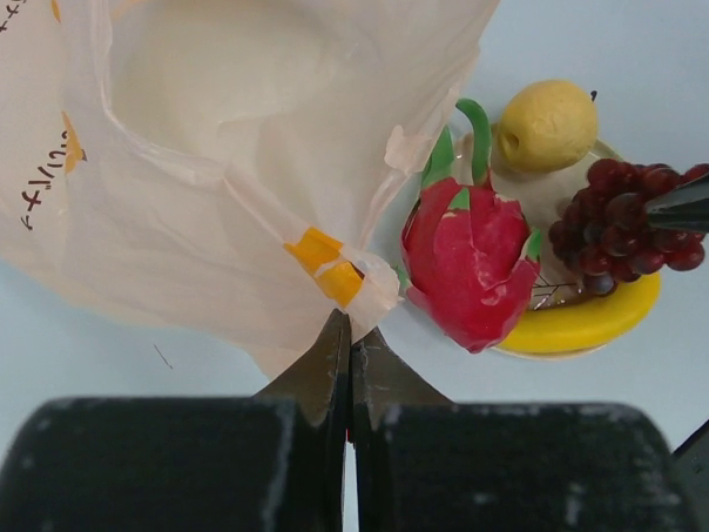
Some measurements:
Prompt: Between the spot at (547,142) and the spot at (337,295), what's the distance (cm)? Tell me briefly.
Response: Estimated: 28.0cm.

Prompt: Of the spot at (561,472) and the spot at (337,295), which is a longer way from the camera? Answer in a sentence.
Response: The spot at (337,295) is the farther one.

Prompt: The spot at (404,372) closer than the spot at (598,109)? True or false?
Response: True

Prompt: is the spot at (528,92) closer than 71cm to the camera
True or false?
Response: True

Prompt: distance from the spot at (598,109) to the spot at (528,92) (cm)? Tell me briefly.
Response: Best guess: 11.3cm.

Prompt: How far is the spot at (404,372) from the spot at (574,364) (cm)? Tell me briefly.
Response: Close to 33.6cm.

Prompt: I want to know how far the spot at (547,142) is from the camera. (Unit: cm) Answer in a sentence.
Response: I'd estimate 34.0cm.

